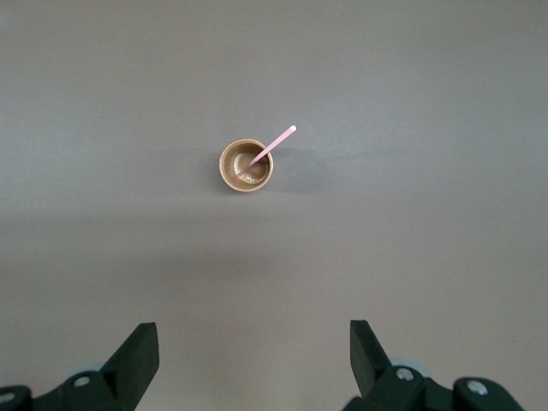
- In this image, how far are the gripper's fingertips from the orange-brown cup at pixel (241, 151)? Tell me briefly.
- Looks like 42.9 cm.
